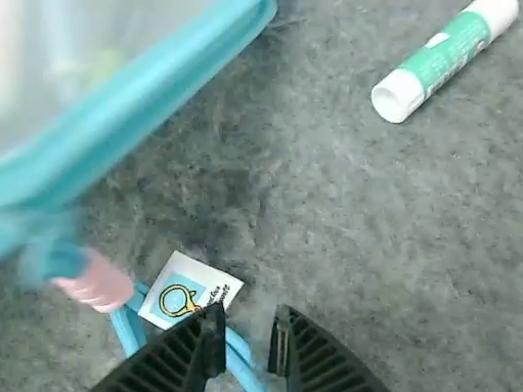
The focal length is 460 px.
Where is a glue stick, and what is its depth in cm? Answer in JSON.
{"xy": [444, 56], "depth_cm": 20.7}
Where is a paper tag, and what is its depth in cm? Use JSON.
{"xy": [189, 293], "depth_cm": 18.7}
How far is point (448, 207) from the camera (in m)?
0.204
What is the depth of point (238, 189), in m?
0.201
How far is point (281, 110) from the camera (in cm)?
21.2
